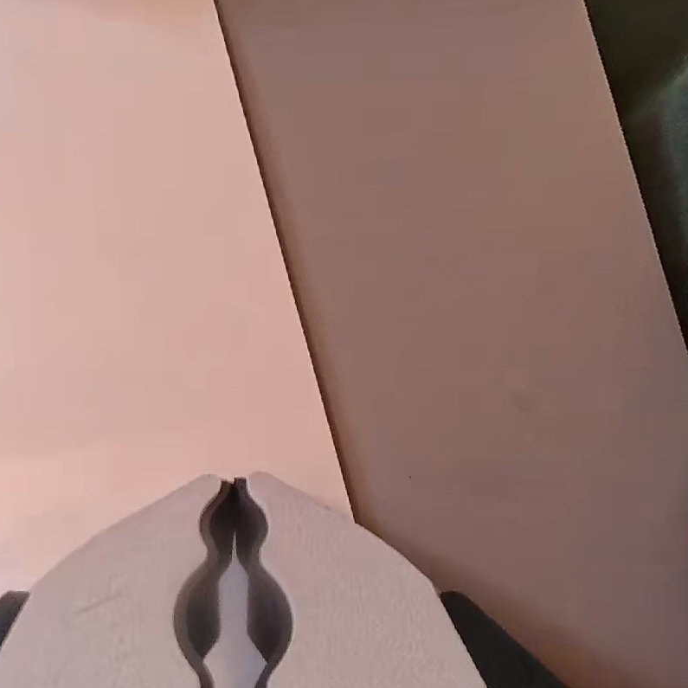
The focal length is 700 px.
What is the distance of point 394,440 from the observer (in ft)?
0.501

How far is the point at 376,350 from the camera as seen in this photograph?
0.529ft

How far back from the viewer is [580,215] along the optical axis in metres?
0.177

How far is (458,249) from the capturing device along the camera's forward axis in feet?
0.565

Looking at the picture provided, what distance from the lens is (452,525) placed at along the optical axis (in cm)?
14.6

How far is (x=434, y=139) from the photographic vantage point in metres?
0.184

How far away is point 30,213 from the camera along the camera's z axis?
17.1 cm

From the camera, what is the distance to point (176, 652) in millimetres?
76
